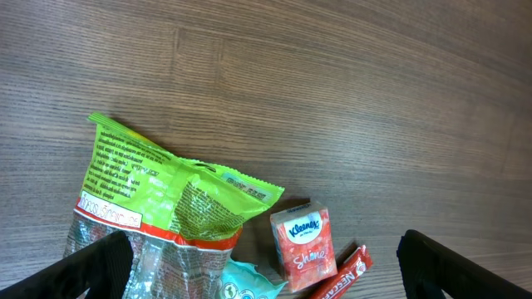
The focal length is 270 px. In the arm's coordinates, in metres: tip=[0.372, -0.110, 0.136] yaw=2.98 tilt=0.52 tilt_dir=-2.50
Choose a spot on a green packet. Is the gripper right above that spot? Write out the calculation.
Green packet: pixel (163, 195)
Going straight down, the gripper lands at: (209, 183)
Offset right in the picture ≈ -0.033 m
Offset up in the picture ≈ -0.005 m
Picture right, in the arm's axes = (cos(yaw), sin(yaw)) = (cos(2.98), sin(2.98)) = (-0.987, 0.161)
Picture up, in the arm's axes = (-sin(yaw), cos(yaw)) = (-0.161, -0.987)
Move = offset right * picture right + offset up * picture up = -0.033 * (-0.987, 0.161) + (-0.005) * (-0.161, -0.987) = (0.033, 0.000) m
Goal = tip + move = (0.372, -0.110) + (0.033, 0.000) = (0.405, -0.110) m
Distance to move = sqrt(0.033^2 + 0.000^2) = 0.033 m
Lined up (within 0.02 m)? 0.033 >= 0.02, so no
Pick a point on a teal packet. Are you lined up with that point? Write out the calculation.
Teal packet: pixel (244, 283)
Going straight down, the gripper lands at: (209, 183)
Offset right in the picture ≈ 0.030 m
Offset up in the picture ≈ -0.093 m
Picture right, in the arm's axes = (cos(yaw), sin(yaw)) = (cos(2.98), sin(2.98)) = (-0.987, 0.161)
Picture up, in the arm's axes = (-sin(yaw), cos(yaw)) = (-0.161, -0.987)
Move = offset right * picture right + offset up * picture up = 0.030 * (-0.987, 0.161) + (-0.093) * (-0.161, -0.987) = (-0.015, 0.097) m
Goal = tip + move = (0.372, -0.110) + (-0.015, 0.097) = (0.357, -0.013) m
Distance to move = sqrt((-0.015)^2 + 0.097^2) = 0.098 m
Lined up (within 0.02 m)? 0.098 >= 0.02, so no
